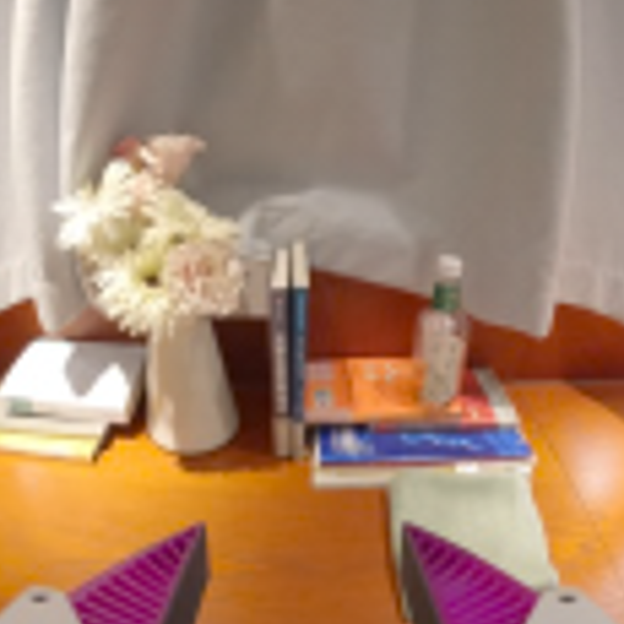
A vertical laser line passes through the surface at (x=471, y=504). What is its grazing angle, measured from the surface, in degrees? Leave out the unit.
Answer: 87
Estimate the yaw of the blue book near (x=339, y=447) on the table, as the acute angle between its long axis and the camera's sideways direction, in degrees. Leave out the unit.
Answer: 0
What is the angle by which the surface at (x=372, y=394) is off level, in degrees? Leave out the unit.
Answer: 0
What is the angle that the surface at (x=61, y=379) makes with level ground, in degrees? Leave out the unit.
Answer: 9
